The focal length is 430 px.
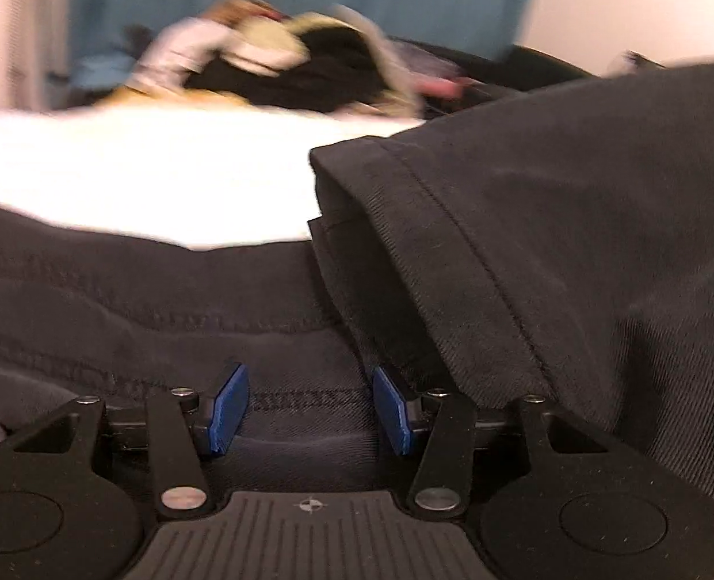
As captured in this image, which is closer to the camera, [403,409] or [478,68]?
[403,409]

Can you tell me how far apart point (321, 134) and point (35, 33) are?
101.5 centimetres

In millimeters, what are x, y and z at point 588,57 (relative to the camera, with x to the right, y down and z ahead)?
(879, -829, 1253)

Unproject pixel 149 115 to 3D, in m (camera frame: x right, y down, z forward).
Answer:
(-0.200, -0.171, 0.362)

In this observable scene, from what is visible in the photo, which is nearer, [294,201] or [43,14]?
[294,201]

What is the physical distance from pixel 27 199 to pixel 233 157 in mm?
167

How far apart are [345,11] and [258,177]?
40.97 inches

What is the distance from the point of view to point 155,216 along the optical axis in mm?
248

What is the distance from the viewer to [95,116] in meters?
0.339

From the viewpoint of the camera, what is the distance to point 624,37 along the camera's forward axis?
107.8 centimetres

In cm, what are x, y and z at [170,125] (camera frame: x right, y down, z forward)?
(-17.2, -15.4, 35.5)

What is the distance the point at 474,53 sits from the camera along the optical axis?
1553mm

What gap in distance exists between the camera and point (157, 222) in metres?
0.243

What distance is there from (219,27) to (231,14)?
84 mm

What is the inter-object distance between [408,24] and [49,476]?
5.488 ft

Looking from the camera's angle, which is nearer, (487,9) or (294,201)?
(294,201)

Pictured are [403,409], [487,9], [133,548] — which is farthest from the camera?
[487,9]

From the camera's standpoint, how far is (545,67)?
1327 mm

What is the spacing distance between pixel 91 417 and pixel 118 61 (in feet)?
4.309

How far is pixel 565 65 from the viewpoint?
4.114ft

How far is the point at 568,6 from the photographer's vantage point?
4.121 feet

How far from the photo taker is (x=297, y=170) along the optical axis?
334 millimetres

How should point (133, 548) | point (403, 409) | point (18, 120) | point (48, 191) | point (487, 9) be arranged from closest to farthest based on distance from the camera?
1. point (133, 548)
2. point (403, 409)
3. point (48, 191)
4. point (18, 120)
5. point (487, 9)
